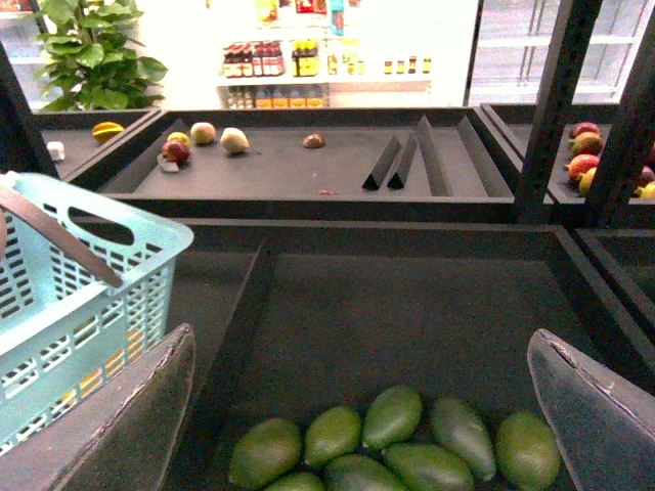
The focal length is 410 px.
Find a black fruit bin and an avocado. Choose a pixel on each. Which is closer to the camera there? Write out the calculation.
Black fruit bin: at (446, 161), depth ≈ 122.5 cm
Avocado: at (461, 432), depth ≈ 46.7 cm
Compare the depths: 46.7 < 122.5
Closer to the camera: avocado
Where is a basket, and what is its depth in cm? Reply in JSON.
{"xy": [72, 327], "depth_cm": 33.0}
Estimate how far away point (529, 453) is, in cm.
43.4
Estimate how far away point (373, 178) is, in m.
1.100
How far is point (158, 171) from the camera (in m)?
1.225
